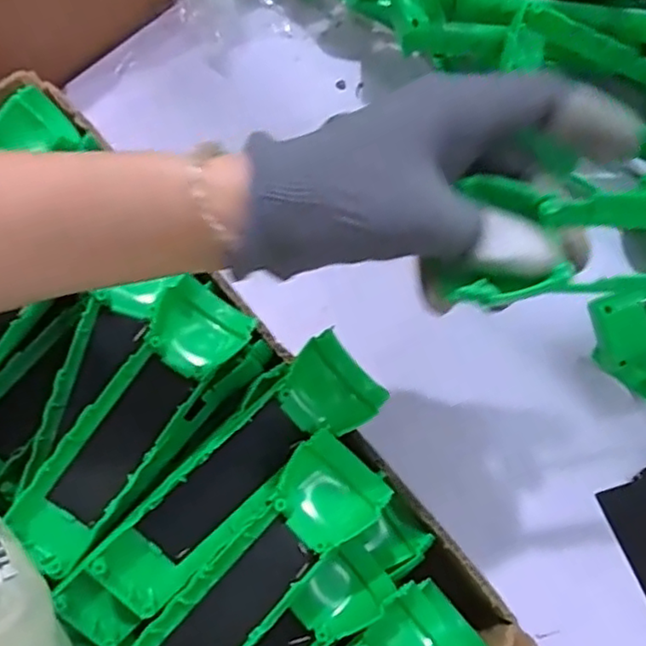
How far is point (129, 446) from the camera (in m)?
0.329
